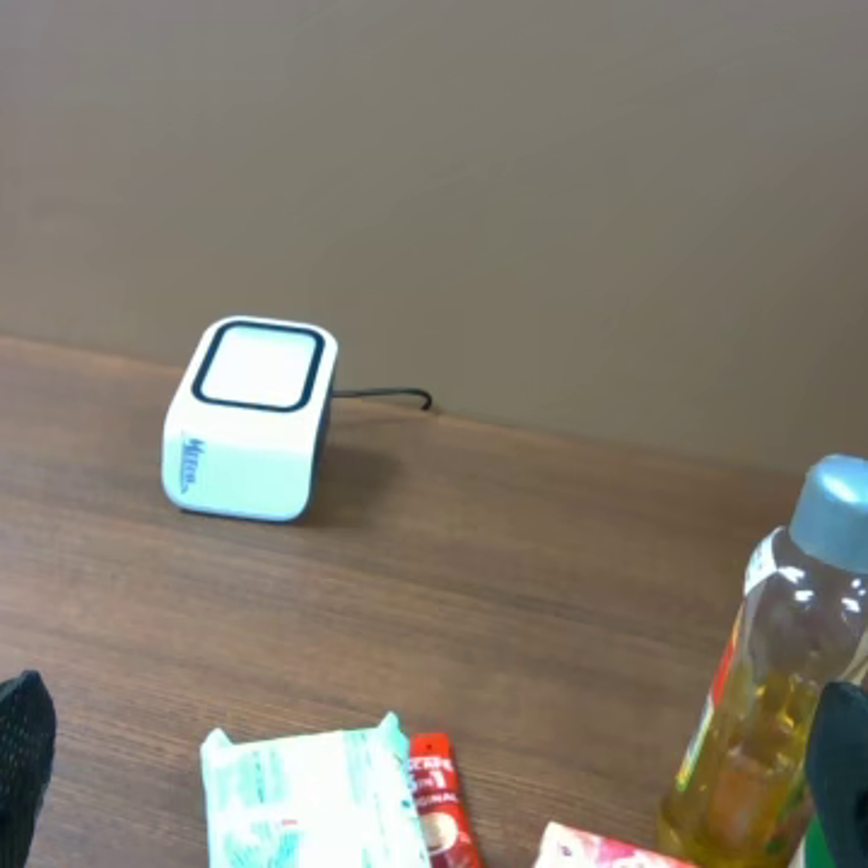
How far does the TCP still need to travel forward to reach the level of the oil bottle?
4.8 inches
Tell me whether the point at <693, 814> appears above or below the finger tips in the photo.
Below
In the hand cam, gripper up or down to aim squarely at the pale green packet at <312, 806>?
Down
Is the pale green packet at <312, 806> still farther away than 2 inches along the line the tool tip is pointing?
Yep
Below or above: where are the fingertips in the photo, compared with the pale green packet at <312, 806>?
Above
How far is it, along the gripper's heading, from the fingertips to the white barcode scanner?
13.8 inches
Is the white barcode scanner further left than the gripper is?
Yep
